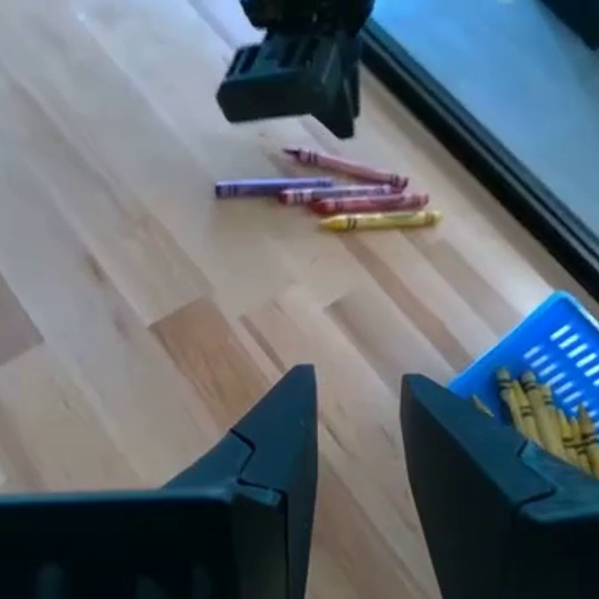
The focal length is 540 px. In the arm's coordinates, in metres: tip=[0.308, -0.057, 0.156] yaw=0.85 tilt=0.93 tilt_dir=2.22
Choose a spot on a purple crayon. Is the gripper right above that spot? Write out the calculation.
Purple crayon: pixel (238, 188)
Going straight down, the gripper lands at: (248, 524)
Error right in the image ≈ -0.023 m
Error up in the image ≈ 0.196 m
Image right, in the arm's axes = (cos(yaw), sin(yaw)) = (cos(0.85), sin(0.85)) = (0.660, 0.751)
Image up, in the arm's axes = (-sin(yaw), cos(yaw)) = (-0.751, 0.660)
Move = error right · image right + error up · image up = -0.023 · (0.660, 0.751) + 0.196 · (-0.751, 0.660) = (-0.162, 0.112) m
Goal = tip + move = (0.308, -0.057) + (-0.162, 0.112) = (0.146, 0.055) m
Distance to move = √((-0.162)² + 0.112²) = 0.197 m
Lined up (within 0.02 m)? 0.197 ≥ 0.02, so no
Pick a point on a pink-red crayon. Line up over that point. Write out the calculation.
Pink-red crayon: pixel (305, 157)
Going straight down, the gripper lands at: (248, 524)
Error right in the image ≈ 0.020 m
Error up in the image ≈ 0.236 m
Image right, in the arm's axes = (cos(yaw), sin(yaw)) = (cos(0.85), sin(0.85)) = (0.660, 0.751)
Image up, in the arm's axes = (-sin(yaw), cos(yaw)) = (-0.751, 0.660)
Move = error right · image right + error up · image up = 0.020 · (0.660, 0.751) + 0.236 · (-0.751, 0.660) = (-0.164, 0.171) m
Goal = tip + move = (0.308, -0.057) + (-0.164, 0.171) = (0.144, 0.114) m
Distance to move = √((-0.164)² + 0.171²) = 0.237 m
Already lined up (within 0.02 m)? 0.237 ≥ 0.02, so no
